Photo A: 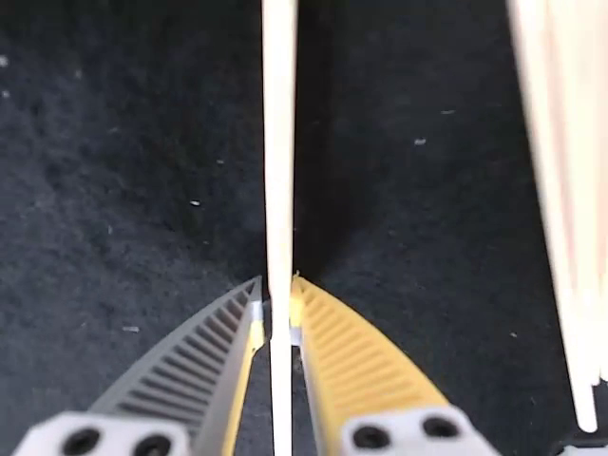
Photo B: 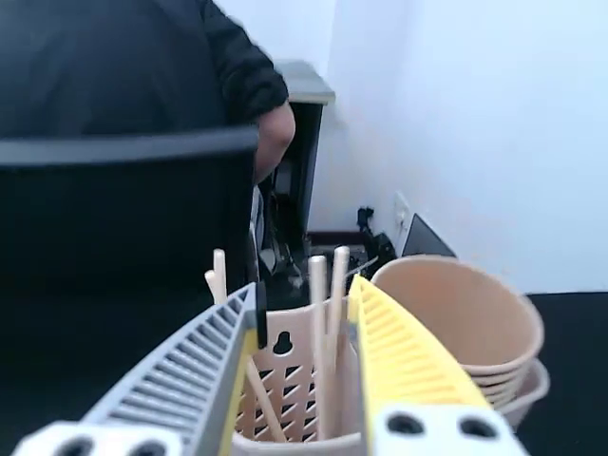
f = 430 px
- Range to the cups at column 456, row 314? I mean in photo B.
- Approximately 23.0 centimetres.
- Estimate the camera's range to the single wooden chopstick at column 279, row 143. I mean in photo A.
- Approximately 10.3 centimetres.
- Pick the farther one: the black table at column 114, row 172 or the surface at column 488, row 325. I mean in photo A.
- The surface at column 488, row 325.
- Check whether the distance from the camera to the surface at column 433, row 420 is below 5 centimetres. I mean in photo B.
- Nope.
